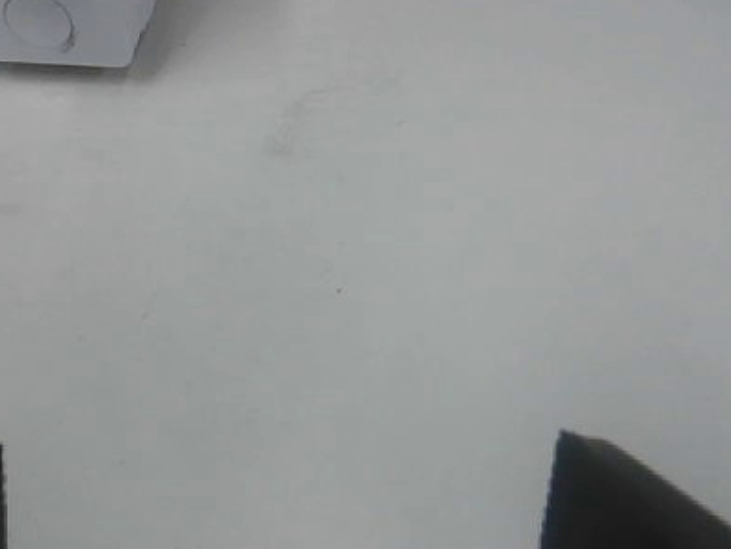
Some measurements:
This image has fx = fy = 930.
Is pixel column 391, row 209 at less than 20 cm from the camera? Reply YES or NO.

NO

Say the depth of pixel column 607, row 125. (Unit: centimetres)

52.0 cm

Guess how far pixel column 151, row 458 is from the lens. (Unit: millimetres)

381 mm

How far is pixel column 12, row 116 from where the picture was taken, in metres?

0.499 m

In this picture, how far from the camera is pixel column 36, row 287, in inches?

16.9 in

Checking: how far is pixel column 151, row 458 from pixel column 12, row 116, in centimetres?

22.8 cm

